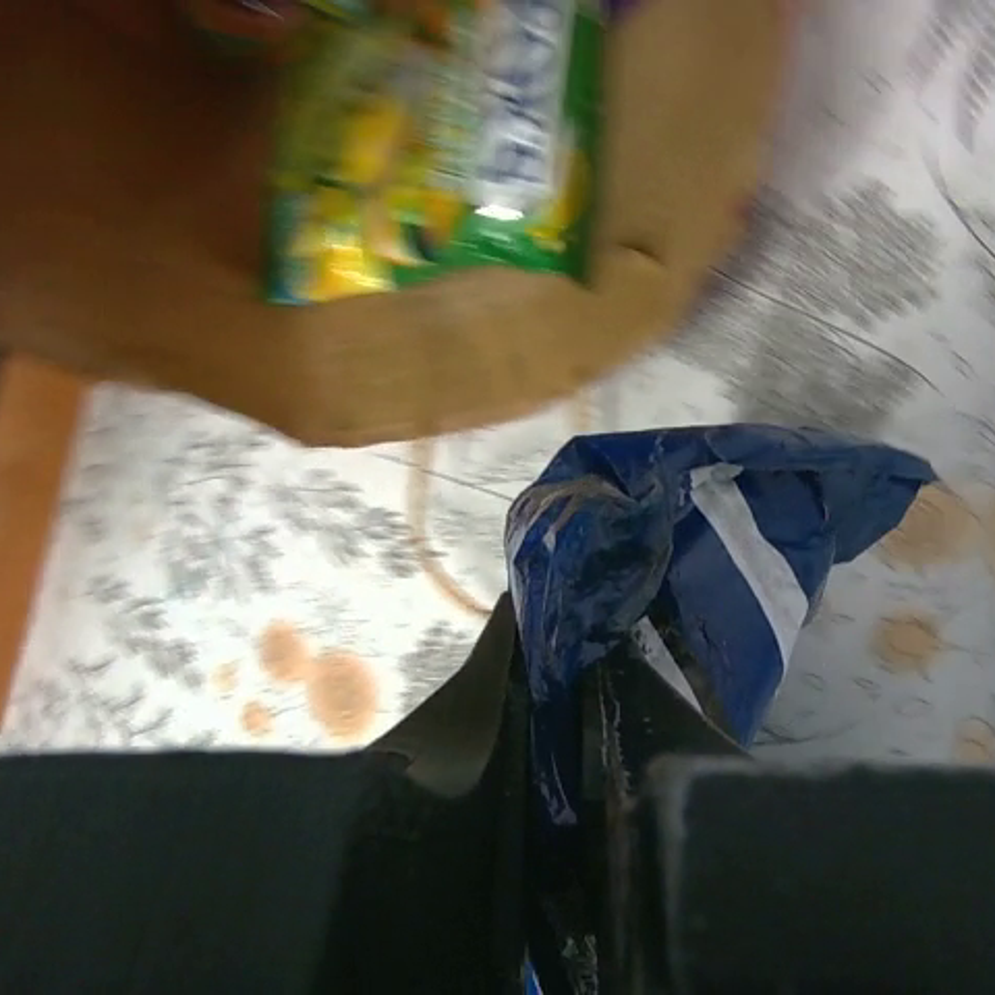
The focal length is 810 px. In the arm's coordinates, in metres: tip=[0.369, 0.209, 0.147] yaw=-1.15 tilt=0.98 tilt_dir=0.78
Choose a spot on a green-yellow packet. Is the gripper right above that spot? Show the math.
Green-yellow packet: pixel (436, 146)
Where the gripper would land: (764, 565)
Gap right in the picture ≈ -0.113 m
Gap up in the picture ≈ 0.156 m
Picture right, in the arm's axes = (cos(yaw), sin(yaw)) = (cos(-1.15), sin(-1.15)) = (0.408, -0.913)
Picture up, in the arm's axes = (-sin(yaw), cos(yaw)) = (0.913, 0.408)
Move = gap right × picture right + gap up × picture up = -0.113 × (0.408, -0.913) + 0.156 × (0.913, 0.408) = (0.096, 0.167) m
New position = tip + move = (0.369, 0.209) + (0.096, 0.167) = (0.465, 0.376) m
Length of the move = √(0.096² + 0.167²) = 0.193 m
Lined up (within 0.02 m)? 0.193 ≥ 0.02, so no
